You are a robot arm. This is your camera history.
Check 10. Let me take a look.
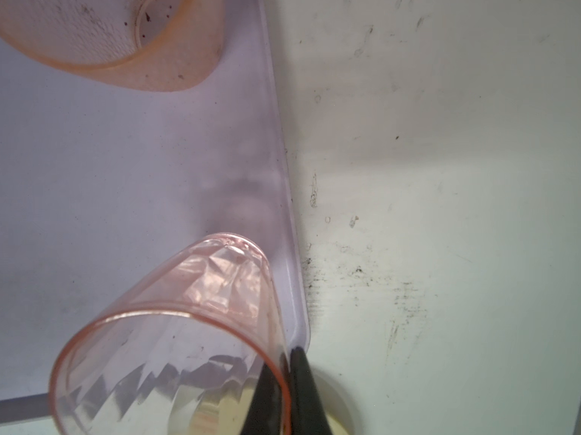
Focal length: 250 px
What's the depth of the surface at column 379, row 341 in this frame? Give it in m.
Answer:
0.195
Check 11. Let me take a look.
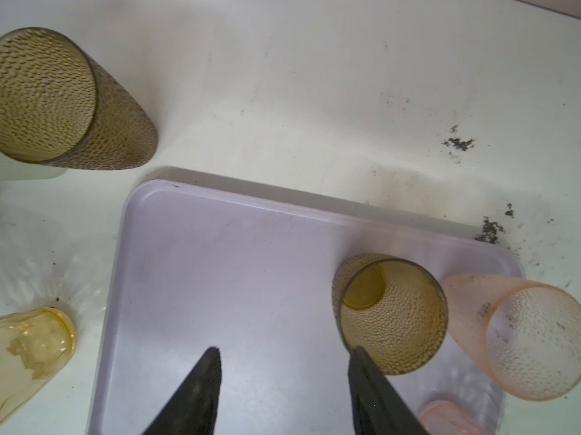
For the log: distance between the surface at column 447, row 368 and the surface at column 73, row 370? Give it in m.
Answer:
0.370
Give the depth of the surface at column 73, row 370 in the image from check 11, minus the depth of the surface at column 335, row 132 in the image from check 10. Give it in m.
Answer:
0.093
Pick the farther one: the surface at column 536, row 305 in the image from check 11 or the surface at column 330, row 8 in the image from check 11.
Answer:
surface at column 330, row 8 in the image from check 11
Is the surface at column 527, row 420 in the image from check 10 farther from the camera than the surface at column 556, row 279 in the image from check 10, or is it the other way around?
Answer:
surface at column 527, row 420 in the image from check 10
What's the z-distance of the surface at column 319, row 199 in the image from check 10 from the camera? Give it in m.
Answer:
0.168
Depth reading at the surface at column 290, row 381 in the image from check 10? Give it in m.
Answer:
0.086
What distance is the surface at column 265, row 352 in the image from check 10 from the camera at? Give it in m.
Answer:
0.087
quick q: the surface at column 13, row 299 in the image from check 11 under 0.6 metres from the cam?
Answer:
yes
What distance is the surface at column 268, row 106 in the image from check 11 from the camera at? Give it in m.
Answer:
0.247
